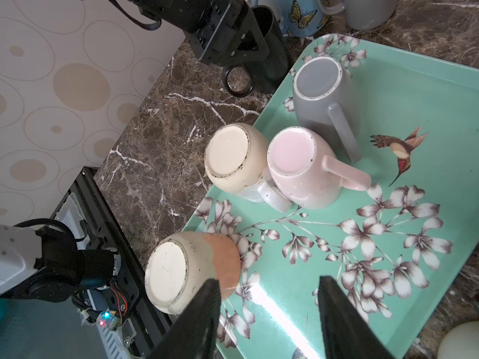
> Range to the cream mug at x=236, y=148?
~25.7 centimeters
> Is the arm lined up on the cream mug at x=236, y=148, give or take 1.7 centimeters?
no
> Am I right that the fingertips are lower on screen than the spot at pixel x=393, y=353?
no
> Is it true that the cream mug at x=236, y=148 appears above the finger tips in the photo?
yes
